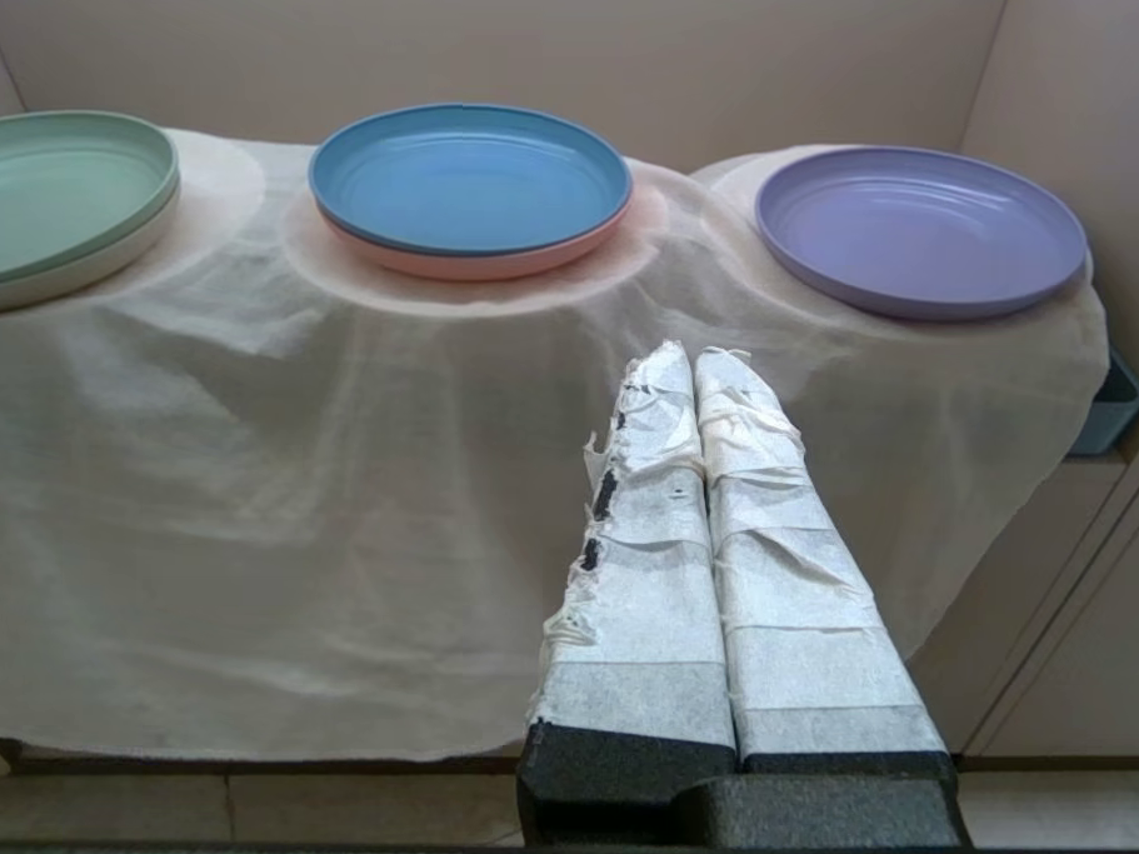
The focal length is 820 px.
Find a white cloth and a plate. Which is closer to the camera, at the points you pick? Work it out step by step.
White cloth: pixel (235, 492), depth ≈ 42.9 cm
Plate: pixel (920, 224), depth ≈ 53.3 cm
Depths: 42.9 < 53.3
Closer to the camera: white cloth
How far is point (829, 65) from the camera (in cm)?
67.4
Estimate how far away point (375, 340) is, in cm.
42.8
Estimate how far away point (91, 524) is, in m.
0.425
